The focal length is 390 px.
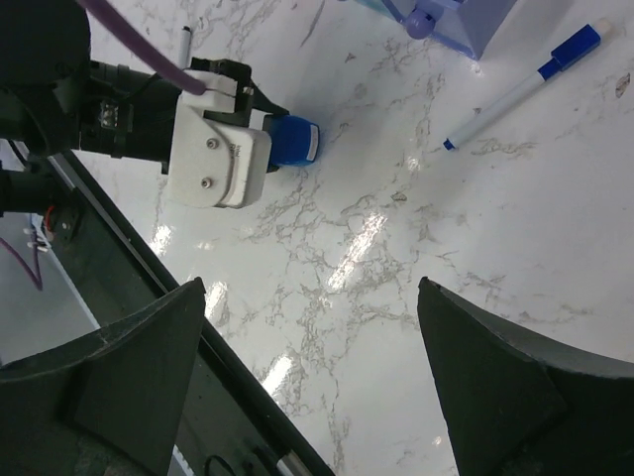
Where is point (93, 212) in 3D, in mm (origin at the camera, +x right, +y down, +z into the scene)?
(-315, -37, 546)

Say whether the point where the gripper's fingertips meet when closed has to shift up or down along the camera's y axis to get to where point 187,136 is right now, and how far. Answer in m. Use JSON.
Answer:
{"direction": "up", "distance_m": 0.074}

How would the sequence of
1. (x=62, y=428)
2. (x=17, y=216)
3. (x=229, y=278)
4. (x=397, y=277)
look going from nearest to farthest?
(x=62, y=428) < (x=397, y=277) < (x=229, y=278) < (x=17, y=216)

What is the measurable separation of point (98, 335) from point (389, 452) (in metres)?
0.285

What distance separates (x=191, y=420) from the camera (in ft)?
1.426

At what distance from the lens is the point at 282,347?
1.209ft

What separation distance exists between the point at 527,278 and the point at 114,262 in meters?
0.488

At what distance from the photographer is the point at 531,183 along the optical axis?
254 mm

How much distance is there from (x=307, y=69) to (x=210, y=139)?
189 millimetres

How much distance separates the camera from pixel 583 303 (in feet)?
0.784

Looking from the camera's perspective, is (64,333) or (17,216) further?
(17,216)

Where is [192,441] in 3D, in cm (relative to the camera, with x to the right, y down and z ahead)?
(-13.8, 22.9, 43.4)

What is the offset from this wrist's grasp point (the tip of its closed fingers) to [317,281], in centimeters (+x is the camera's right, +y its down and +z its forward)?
(0.4, 1.7, 19.7)

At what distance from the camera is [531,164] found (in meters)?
0.254

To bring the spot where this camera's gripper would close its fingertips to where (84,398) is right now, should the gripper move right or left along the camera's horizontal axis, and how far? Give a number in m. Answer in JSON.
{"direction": "left", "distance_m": 0.042}

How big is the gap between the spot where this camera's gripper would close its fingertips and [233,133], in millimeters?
98

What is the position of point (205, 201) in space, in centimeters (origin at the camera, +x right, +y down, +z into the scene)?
(-5.9, -2.0, 21.0)

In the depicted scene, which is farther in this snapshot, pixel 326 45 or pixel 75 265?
pixel 75 265

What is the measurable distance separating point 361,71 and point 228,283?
9.51 inches

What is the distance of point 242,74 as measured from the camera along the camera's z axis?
23.3cm

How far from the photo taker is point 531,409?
0.072 metres

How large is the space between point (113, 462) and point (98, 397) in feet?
0.057

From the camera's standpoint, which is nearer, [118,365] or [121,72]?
[118,365]

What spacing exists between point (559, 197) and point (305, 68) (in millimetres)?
234

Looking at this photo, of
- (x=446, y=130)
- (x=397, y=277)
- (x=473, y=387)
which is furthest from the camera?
(x=397, y=277)

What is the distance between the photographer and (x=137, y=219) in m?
0.495

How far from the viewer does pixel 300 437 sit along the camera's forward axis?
1.194ft
